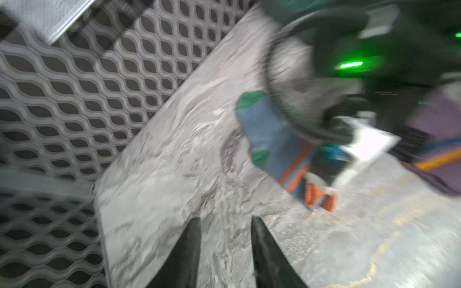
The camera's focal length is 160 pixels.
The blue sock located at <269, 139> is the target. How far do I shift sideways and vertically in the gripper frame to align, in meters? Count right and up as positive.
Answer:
(+0.101, -0.084)
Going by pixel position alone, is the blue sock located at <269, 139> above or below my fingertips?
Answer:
above
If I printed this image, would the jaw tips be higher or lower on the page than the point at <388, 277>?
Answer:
higher
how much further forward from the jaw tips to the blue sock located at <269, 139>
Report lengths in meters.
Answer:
0.262
